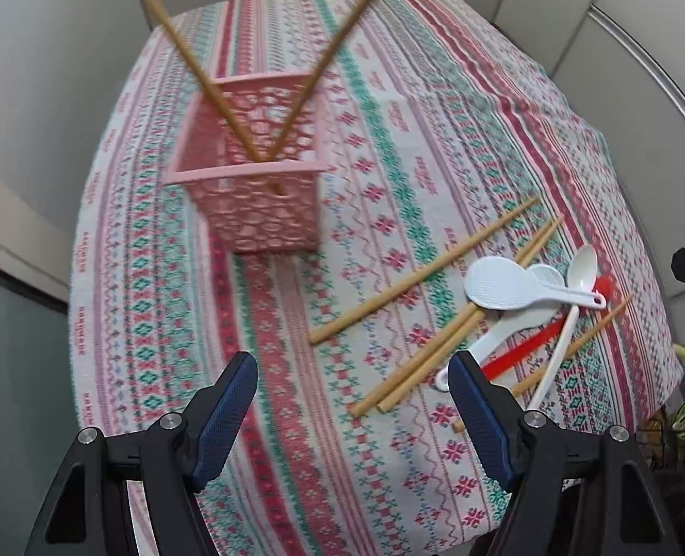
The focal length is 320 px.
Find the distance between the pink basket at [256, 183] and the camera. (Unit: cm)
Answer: 13.9 centimetres
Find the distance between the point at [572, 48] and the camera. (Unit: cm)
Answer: 54.5 centimetres
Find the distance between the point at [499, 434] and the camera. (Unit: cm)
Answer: 6.8 centimetres
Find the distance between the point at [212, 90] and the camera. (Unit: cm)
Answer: 14.6 centimetres
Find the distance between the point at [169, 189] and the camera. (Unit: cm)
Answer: 24.0 centimetres
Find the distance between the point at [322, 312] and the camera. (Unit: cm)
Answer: 21.5 centimetres
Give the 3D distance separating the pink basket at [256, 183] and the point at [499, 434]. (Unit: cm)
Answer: 13.7 centimetres
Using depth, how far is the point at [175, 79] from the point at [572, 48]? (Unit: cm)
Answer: 99.9 centimetres
